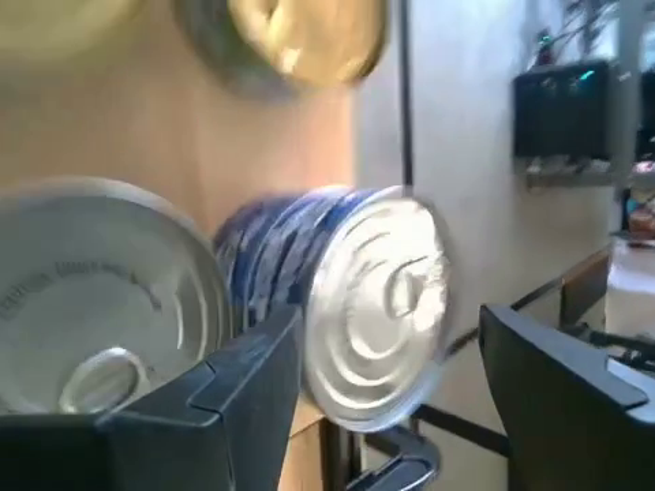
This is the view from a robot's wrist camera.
If you stretched a string from the spot at 467,108 straight to the spot at 616,92, how long would it be? In metres, please. Just the number. 0.80
What is the distance between the camera and the spot at 4,71? In metres, please. Just the number. 0.13
what's the real distance the spot at 4,71 to the spot at 183,177
In metres, please. Just the number. 0.06
I need to know: is the spot at 403,131 nearer the camera than the spot at 369,278 is? (yes/no) no
What's nearer the camera in this picture, the spot at 485,156 or the spot at 183,177? spot at 183,177
For this image, is the spot at 467,108 less than 0.8 m away from the camera? (yes/no) no
